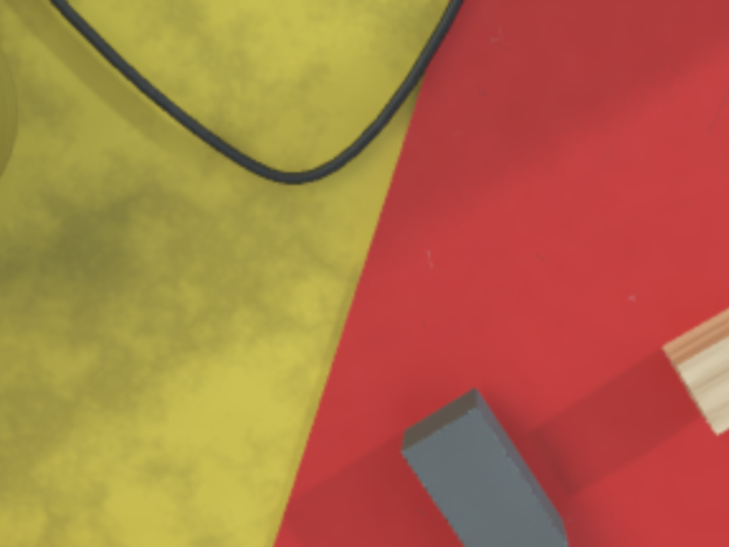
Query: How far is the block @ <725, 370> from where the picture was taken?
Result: 0.373 m
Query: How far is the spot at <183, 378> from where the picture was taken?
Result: 0.422 m
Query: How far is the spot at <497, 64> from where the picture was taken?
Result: 0.391 m
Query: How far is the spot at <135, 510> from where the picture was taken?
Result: 0.433 m
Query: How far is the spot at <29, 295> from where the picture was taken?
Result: 0.422 m
